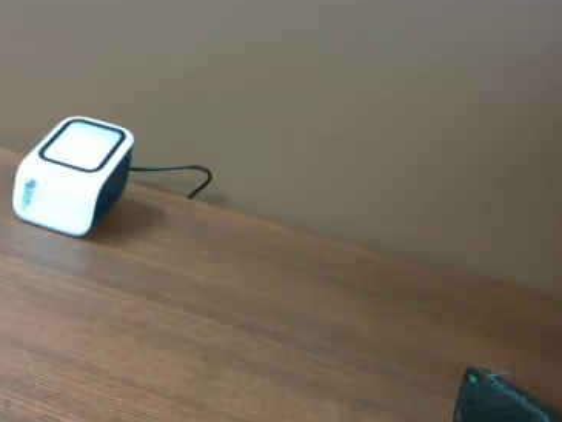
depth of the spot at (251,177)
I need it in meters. 0.64 meters
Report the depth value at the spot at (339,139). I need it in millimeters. 618 millimeters
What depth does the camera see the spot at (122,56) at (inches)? 24 inches
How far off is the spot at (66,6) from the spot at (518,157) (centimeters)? 57 centimeters
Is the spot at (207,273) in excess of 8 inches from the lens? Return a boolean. True
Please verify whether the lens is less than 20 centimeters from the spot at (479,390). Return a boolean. True
